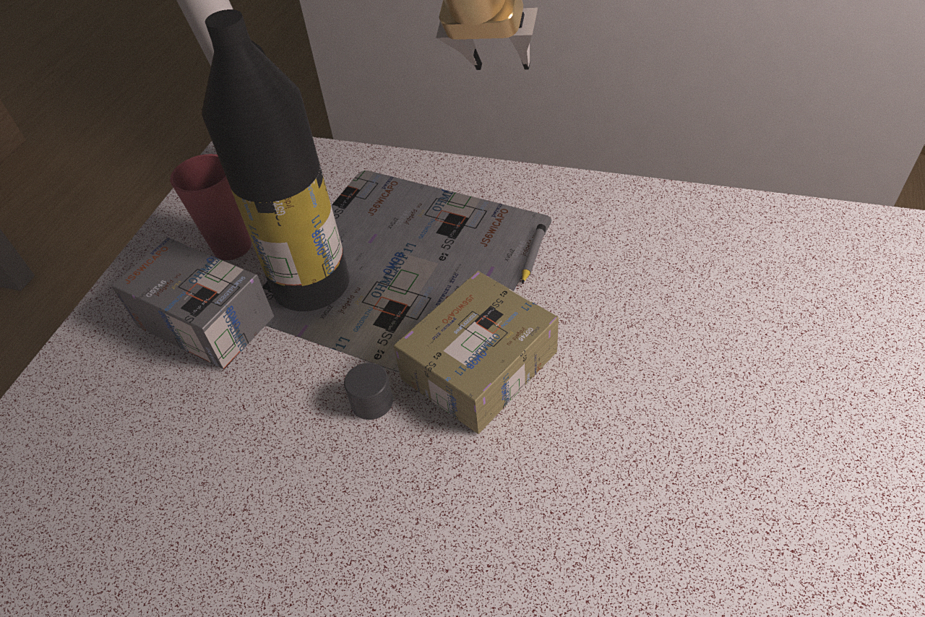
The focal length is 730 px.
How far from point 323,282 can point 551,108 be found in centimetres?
62.6

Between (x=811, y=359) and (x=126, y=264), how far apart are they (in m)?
0.759

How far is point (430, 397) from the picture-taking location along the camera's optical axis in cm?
69.9

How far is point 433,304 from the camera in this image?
2.574 feet

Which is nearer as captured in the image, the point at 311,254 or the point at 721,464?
the point at 721,464

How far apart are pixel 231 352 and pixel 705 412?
1.544 feet

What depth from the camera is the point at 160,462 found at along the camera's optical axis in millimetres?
680

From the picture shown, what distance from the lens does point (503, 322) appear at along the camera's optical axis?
689mm

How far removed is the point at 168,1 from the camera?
10.120 feet

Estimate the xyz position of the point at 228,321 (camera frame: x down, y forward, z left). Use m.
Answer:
(0.013, 0.726, 0.233)

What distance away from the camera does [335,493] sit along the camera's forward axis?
0.646m

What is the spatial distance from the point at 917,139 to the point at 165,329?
1079 mm

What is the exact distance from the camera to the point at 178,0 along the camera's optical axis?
752 mm

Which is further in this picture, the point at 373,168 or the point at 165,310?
the point at 373,168

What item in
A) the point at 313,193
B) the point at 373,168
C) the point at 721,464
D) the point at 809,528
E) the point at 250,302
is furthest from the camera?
the point at 373,168

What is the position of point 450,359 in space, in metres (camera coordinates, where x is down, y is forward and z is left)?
(0.047, 0.664, 0.011)

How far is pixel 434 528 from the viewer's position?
0.619m

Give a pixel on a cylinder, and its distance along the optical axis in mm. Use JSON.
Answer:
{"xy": [368, 391], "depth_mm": 671}

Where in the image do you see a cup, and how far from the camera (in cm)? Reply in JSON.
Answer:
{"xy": [212, 205], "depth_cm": 78.3}
